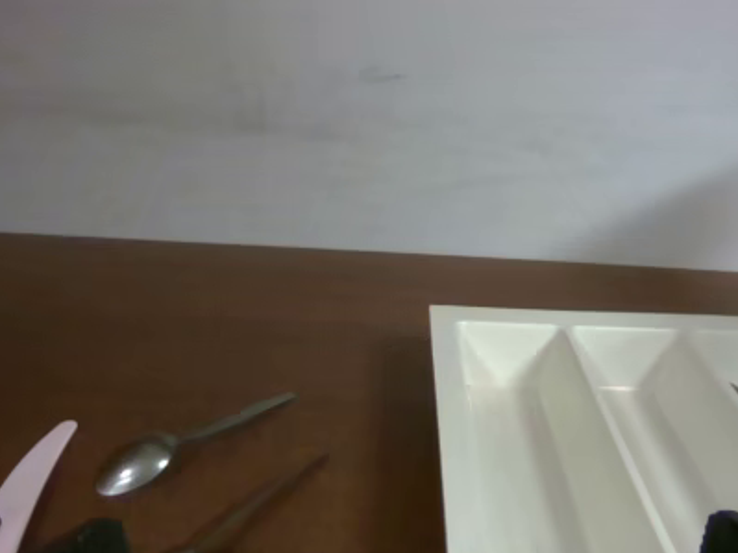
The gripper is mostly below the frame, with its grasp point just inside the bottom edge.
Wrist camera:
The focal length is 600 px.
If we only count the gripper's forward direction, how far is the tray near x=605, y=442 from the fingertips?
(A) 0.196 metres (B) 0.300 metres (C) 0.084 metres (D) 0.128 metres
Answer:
A
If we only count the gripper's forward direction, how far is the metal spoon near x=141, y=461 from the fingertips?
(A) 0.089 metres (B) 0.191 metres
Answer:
B
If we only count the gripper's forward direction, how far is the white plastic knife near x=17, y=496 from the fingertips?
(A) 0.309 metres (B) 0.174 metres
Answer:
B
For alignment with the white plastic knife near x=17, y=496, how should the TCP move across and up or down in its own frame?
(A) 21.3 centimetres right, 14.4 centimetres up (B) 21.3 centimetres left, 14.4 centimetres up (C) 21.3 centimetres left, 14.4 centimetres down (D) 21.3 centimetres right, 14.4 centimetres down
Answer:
C
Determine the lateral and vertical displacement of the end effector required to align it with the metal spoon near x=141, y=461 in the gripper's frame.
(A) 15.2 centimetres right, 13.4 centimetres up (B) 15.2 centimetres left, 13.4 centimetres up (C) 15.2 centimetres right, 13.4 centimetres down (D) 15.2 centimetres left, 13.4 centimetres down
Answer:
D
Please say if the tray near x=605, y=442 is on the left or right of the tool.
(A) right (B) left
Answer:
A
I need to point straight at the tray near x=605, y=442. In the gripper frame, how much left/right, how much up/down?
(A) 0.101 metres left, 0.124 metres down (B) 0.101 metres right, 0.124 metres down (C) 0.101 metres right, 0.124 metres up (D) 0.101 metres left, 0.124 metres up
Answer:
B
